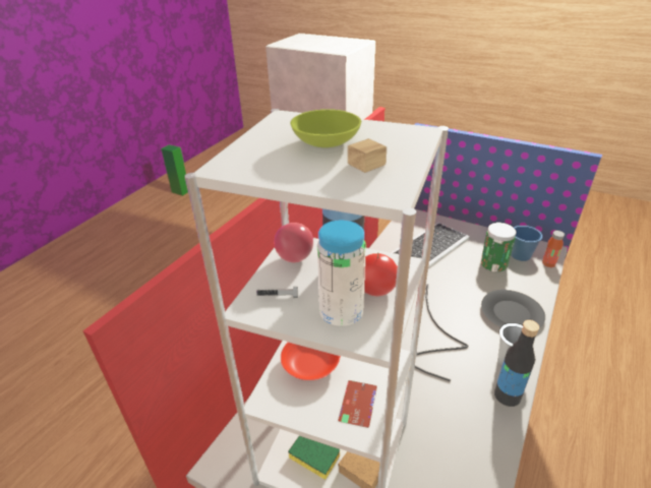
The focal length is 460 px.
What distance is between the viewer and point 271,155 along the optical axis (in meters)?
0.56

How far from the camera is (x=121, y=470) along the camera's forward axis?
1.86 meters

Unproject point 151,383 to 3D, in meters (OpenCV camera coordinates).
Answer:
(-0.349, 0.280, 0.915)

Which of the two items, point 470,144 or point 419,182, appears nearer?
point 419,182

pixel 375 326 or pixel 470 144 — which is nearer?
pixel 375 326

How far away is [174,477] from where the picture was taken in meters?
1.08

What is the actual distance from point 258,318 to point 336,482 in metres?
0.46

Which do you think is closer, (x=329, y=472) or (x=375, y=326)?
(x=375, y=326)

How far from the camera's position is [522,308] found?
1296mm

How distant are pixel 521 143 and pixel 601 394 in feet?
4.38

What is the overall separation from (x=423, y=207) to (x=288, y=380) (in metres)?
1.16

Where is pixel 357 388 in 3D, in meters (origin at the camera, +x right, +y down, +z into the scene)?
(0.057, 0.257, 0.810)

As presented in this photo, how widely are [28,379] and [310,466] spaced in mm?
1961

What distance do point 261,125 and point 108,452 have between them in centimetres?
184.5

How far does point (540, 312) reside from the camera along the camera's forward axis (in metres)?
1.27

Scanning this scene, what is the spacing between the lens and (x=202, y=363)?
41.52 inches

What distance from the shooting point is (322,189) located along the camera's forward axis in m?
0.48

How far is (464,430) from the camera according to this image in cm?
99.9

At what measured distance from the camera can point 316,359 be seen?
0.86m

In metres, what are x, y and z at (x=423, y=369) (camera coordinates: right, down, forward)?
(0.242, 0.310, 1.127)

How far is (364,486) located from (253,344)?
492 millimetres

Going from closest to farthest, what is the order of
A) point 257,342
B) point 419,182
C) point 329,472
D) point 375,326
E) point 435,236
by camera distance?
point 419,182 → point 375,326 → point 329,472 → point 257,342 → point 435,236

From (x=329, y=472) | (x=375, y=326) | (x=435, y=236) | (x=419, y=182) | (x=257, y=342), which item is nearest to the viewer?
(x=419, y=182)
